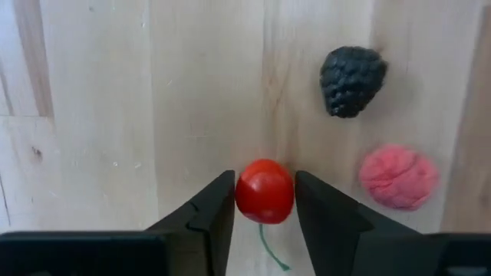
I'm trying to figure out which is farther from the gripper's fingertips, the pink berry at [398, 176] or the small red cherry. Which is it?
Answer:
the pink berry
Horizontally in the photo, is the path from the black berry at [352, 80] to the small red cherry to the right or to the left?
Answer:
left
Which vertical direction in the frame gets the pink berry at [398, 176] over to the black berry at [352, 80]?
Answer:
up
